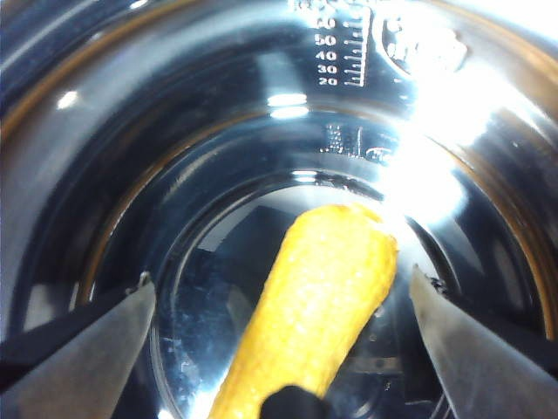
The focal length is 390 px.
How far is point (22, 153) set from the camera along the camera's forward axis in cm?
12.1

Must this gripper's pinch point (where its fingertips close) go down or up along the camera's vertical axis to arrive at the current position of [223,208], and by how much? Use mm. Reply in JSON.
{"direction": "up", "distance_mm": 26}

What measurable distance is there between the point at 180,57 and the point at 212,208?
0.252 ft

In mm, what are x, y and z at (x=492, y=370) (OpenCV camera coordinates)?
(48, 38, 93)

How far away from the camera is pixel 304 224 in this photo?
5.11 inches

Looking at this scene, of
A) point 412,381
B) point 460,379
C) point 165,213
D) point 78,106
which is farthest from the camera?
point 165,213

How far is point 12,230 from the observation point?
12.6 centimetres

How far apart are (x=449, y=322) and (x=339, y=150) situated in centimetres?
8.8

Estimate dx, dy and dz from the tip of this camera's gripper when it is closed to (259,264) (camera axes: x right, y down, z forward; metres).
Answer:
(-0.012, 0.000, 0.051)

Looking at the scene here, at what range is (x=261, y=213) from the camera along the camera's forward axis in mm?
187

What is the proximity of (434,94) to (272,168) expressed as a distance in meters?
0.080

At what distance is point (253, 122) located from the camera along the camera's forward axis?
6.50 inches

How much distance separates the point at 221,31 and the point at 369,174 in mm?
87

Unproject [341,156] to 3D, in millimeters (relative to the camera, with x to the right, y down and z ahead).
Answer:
(25, -23, 175)

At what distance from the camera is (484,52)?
0.350ft

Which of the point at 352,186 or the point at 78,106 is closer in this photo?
the point at 78,106

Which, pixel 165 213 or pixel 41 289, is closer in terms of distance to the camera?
pixel 41 289

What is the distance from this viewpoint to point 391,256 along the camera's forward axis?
12.6 cm

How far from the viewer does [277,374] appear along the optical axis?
11.8cm

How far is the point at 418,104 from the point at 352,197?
56 mm

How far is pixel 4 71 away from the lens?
108 millimetres

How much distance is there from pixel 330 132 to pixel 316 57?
4.3 cm

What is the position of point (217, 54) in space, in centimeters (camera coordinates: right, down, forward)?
(-2.2, -5.1, 13.0)

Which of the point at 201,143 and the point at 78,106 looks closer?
the point at 78,106

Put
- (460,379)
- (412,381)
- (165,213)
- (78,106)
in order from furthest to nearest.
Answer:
(165,213) > (412,381) > (78,106) > (460,379)

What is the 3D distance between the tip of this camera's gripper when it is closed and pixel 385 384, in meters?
0.065

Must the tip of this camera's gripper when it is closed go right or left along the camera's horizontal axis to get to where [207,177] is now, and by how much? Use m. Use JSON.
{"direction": "left", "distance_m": 0.035}
